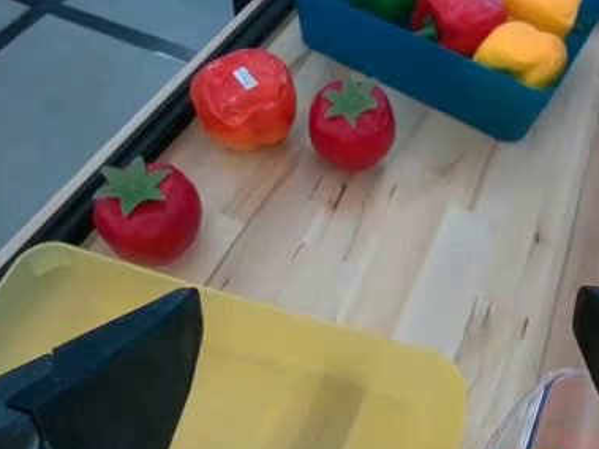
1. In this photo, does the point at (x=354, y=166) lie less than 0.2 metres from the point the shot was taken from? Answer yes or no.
No.
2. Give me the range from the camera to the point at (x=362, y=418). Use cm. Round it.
31 centimetres.
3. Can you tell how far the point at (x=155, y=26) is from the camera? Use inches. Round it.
73 inches.
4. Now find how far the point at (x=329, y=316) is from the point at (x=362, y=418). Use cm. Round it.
7 centimetres.
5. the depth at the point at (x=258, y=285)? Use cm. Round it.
36 centimetres.
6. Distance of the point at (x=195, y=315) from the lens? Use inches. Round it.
4 inches.
